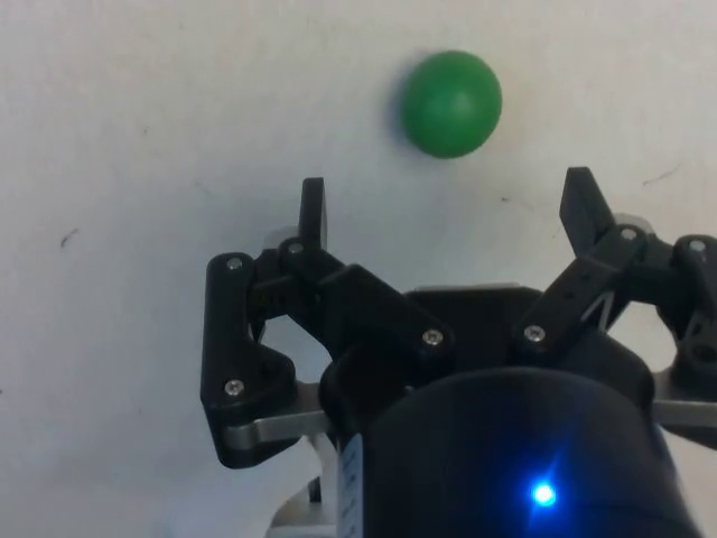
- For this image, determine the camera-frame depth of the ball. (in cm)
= 27.3
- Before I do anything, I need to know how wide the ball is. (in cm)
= 4.1
